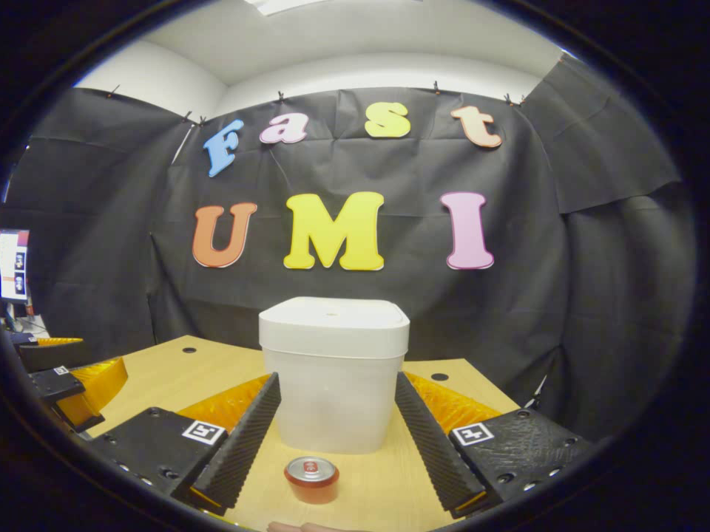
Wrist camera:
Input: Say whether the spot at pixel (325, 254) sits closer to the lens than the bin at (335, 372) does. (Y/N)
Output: N.
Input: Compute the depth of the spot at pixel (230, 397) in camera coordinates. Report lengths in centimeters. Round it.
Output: ~10 centimeters.
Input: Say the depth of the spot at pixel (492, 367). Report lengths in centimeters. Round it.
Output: ~71 centimeters.
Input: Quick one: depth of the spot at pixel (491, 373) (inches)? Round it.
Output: ~28 inches.
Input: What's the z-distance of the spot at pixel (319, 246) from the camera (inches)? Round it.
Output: ~32 inches.
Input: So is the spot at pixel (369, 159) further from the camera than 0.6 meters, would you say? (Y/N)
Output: Y.
